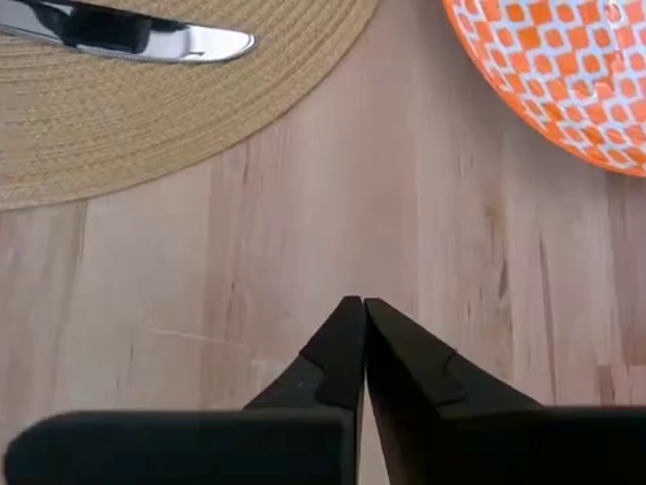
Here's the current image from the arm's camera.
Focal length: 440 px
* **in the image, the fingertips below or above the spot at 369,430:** Above.
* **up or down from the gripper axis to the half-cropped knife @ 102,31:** Up.
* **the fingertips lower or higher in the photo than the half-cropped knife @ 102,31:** Lower.
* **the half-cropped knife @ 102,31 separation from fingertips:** 6.1 in.
